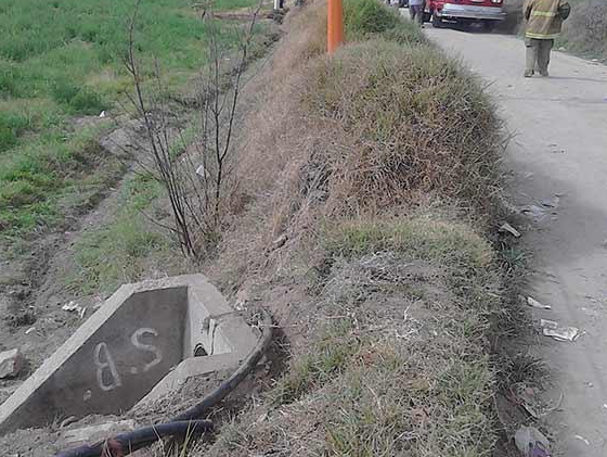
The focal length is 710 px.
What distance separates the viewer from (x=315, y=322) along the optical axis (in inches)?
156

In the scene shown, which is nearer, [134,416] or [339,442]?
[339,442]

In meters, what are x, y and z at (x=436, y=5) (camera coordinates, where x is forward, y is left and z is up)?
(22.74, -4.33, 7.25)

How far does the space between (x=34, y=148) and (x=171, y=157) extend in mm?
3855

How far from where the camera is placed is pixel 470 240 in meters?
4.58

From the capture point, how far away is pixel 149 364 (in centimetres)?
506

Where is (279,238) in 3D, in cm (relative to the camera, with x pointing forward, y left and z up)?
(553, 19, -8)

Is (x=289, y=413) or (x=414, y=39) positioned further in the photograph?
(x=414, y=39)

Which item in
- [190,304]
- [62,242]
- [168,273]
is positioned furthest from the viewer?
[62,242]

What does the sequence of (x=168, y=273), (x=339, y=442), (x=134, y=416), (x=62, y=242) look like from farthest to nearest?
(x=62, y=242) → (x=168, y=273) → (x=134, y=416) → (x=339, y=442)

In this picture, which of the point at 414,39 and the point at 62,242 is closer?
the point at 62,242

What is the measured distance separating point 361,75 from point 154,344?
2.86 metres

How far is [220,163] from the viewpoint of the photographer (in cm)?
624

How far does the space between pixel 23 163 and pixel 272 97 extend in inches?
137

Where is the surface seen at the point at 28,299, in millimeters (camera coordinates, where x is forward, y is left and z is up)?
(6708, 2587, -662)

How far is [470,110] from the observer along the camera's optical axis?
19.4 ft

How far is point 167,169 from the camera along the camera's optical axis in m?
6.19

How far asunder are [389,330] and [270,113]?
4254 millimetres

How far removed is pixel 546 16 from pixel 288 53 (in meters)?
4.64

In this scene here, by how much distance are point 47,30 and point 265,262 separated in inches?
703

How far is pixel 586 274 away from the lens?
5344 millimetres

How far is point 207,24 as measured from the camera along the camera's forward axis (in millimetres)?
7066

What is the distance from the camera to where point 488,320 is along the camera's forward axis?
395 centimetres
